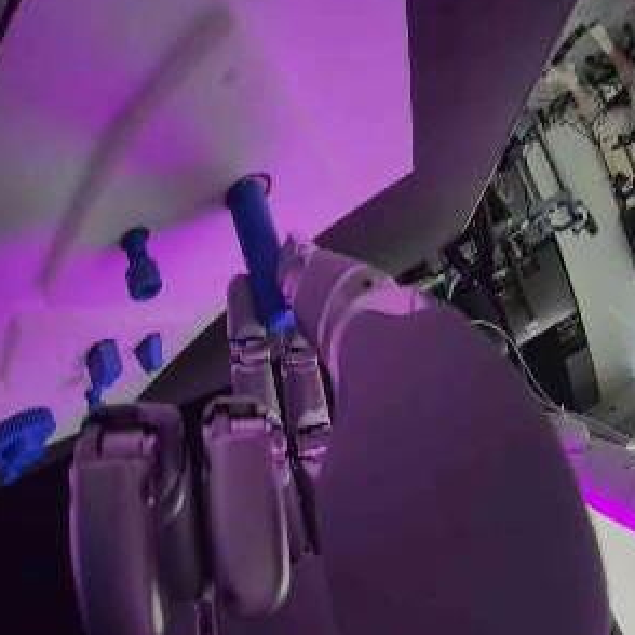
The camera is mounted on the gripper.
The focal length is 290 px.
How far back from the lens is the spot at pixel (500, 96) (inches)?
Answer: 6.0 inches
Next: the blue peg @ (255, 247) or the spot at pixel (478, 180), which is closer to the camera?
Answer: the blue peg @ (255, 247)
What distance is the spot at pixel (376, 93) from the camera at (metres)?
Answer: 0.118 metres
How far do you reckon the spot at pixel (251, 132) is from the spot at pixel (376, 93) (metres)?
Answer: 0.058 metres
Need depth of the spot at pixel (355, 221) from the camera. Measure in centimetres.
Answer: 24.0 centimetres
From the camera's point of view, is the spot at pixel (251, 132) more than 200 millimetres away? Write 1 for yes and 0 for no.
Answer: 0
